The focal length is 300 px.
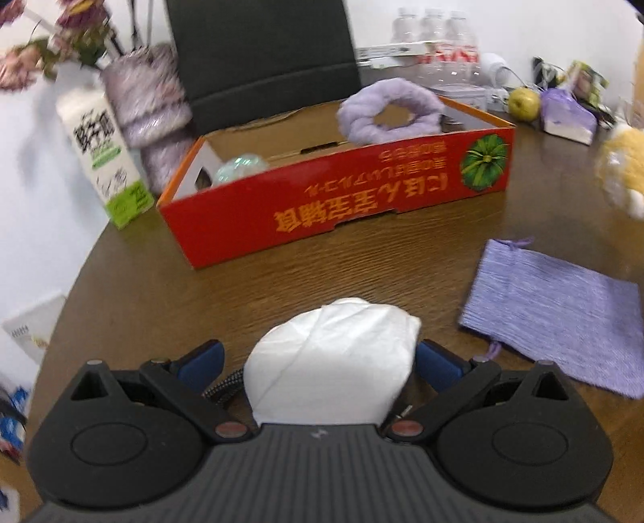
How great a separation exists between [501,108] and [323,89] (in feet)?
1.333

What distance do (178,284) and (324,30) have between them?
0.392m

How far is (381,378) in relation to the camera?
124 mm

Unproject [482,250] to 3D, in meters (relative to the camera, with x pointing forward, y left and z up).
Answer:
(0.210, -0.126, 0.014)

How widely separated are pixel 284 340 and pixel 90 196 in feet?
2.002

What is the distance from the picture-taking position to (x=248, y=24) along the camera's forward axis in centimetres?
31.1

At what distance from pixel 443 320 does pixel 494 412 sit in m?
0.119

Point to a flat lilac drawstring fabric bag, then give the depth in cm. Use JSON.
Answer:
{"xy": [560, 309], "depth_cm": 14.7}

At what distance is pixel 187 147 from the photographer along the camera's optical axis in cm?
41.8

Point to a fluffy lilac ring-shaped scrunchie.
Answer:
(388, 110)

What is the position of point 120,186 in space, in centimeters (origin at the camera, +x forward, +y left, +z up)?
(36.6, 30.0, 12.1)

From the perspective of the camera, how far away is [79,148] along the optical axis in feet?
0.970

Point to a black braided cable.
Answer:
(223, 387)

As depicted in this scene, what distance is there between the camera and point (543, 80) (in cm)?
47.6

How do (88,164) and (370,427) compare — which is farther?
(88,164)

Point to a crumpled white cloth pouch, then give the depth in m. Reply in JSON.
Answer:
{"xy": [334, 354], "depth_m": 0.144}

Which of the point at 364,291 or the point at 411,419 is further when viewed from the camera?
the point at 364,291

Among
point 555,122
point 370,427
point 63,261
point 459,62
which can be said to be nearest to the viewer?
point 370,427

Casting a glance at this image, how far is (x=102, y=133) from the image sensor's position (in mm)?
314

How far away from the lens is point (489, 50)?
47.9 cm

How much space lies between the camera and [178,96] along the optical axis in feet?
1.180
